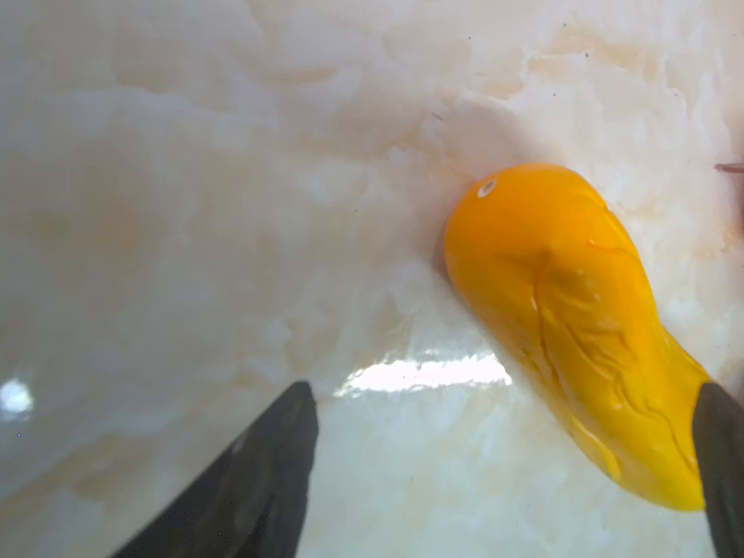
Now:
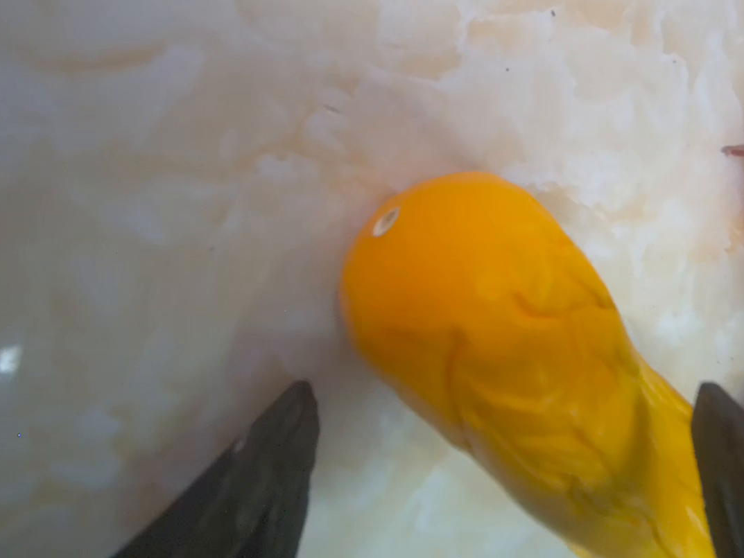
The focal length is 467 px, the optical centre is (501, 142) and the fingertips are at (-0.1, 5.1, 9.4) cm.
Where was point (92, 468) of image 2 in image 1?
[271, 364]
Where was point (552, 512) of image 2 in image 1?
[598, 404]
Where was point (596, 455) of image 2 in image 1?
[633, 358]
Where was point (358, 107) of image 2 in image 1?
[454, 116]
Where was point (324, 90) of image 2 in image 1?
[433, 103]
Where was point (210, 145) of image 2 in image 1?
[360, 137]
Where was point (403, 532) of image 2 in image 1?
[472, 456]
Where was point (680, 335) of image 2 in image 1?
[686, 318]
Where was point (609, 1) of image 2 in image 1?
[627, 47]
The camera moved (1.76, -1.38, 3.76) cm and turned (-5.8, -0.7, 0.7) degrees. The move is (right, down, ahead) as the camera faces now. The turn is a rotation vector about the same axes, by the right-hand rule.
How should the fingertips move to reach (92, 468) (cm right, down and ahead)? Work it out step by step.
Match in image 1: (271, 364)
Lens distortion: small
Corrected for the turn = (271, 364) rotated by (5.8, 0.7, -0.7) degrees = (290, 310)
Disparity in x = 290 - 92 = 198 px
Pixels from centre = 290 - 501 = -211 px
Depth = (focal length * move right - pixels from centre * move ahead) / disparity = (467 * 1.76 - (-211) * 3.76) / 198 = (821.92 - (-793.36)) / 198 = 1615.28 / 198 = 8.2 cm
Right of the camera ~ -7.2 cm
Down from the camera ~ 5.4 cm
From the fingertips = (right, down, depth) - fingertips = (-7.2, 5.4, 8.2) - (-0.1, 5.1, 9.4) = (-7.1, 0.3, -1.2) cm
Is that point where the fingertips would close? no
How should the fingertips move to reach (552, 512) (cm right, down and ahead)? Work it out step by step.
Match in image 1: (598, 404)
Lens distortion: small
Corrected for the turn = (598, 404) rotated by (5.8, 0.7, -0.7) degrees = (602, 344)
Disparity in y = 344 - 512 = -168 px
Pixels from centre = 344 - 142 = 202 px
Depth = (focal length * move down - pixels from centre * move ahead) / disparity = (467 * (-1.38) - 202 * 3.76) / (-168) = (-644.46 - 759.52) / (-168) = -1403.98 / (-168) = 8.4 cm
Right of the camera ~ 0.9 cm
Down from the camera ~ 6.3 cm
From the fingertips = (right, down, depth) - fingertips = (0.9, 6.3, 8.4) - (-0.1, 5.1, 9.4) = (1.0, 1.2, -1.0) cm
Is that point where the fingertips would close? yes
